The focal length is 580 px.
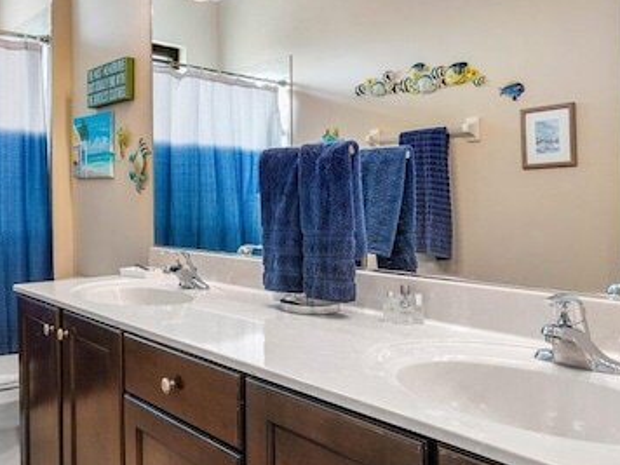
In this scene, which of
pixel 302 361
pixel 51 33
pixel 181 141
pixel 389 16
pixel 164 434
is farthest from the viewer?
pixel 51 33

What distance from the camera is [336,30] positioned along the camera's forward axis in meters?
1.59

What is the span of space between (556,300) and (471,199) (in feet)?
1.10

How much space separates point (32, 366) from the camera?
1824 millimetres

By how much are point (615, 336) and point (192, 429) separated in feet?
2.66

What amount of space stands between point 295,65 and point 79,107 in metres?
1.43

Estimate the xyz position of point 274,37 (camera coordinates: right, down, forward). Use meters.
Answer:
(-0.11, -0.60, 1.77)

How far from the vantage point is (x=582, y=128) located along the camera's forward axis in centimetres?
119

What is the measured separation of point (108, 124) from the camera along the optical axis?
7.91ft

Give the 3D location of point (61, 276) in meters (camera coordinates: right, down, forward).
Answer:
(-1.21, 0.21, 2.71)

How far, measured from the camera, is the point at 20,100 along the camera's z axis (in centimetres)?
258

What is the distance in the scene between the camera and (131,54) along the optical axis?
7.51 ft

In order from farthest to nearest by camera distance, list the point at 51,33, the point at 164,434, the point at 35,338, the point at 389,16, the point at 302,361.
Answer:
the point at 51,33 > the point at 35,338 > the point at 389,16 > the point at 164,434 > the point at 302,361

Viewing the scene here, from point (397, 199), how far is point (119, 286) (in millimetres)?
1044

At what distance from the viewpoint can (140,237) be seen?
7.51ft

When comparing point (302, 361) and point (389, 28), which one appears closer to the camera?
point (302, 361)

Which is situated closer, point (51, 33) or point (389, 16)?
point (389, 16)

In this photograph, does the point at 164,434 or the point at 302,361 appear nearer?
the point at 302,361

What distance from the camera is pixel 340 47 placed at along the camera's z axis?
1.59 metres

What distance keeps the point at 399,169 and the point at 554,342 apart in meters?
0.56

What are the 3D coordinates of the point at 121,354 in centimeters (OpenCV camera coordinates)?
(-46, 30, 138)

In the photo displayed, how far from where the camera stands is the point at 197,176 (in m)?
2.08

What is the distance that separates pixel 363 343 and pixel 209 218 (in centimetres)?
101
